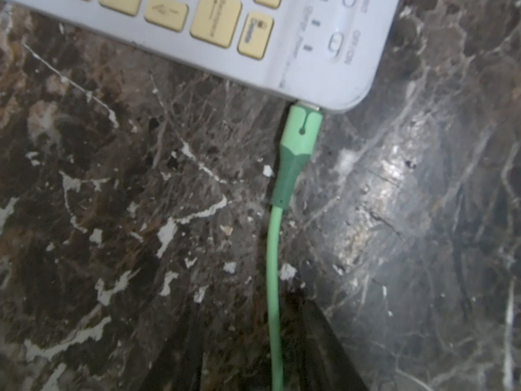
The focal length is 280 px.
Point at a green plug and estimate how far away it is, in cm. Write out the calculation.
Location: (305, 119)
Edges: (277, 206), (308, 107)
Apparent size = √((308 − 277)² + (206 − 107)²) = 104 px
Real size ≈ 3.2 cm
Depth = focal length × real size / apparent size = 280 × 3.2 / 104 = 8.6 cm
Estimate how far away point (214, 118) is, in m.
0.100
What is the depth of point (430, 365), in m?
0.095
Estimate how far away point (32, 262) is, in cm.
10.3
